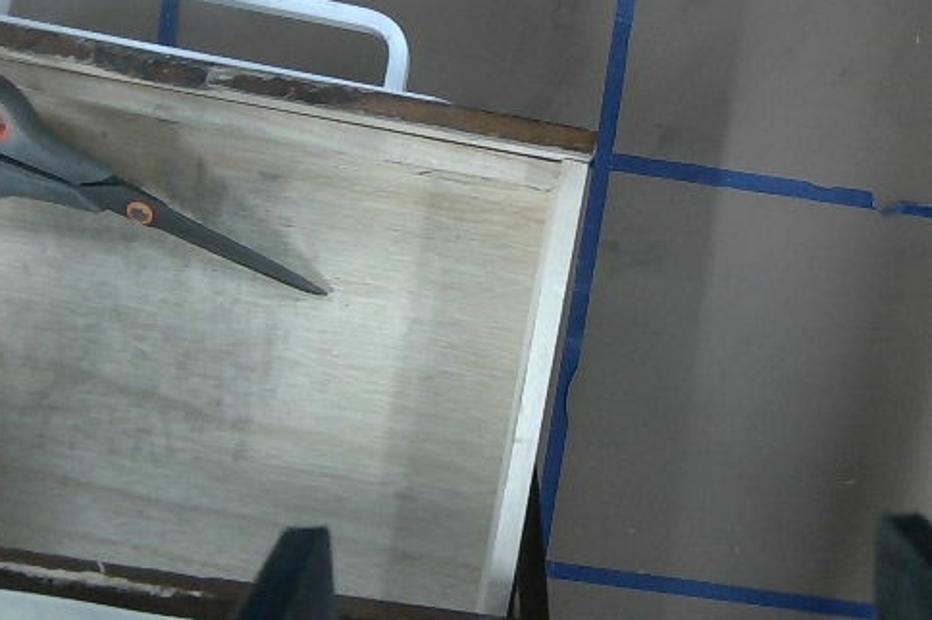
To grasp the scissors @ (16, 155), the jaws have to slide left.
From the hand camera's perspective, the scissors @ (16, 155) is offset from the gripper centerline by 6.3 cm up.
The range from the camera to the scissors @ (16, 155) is 33.9 cm.
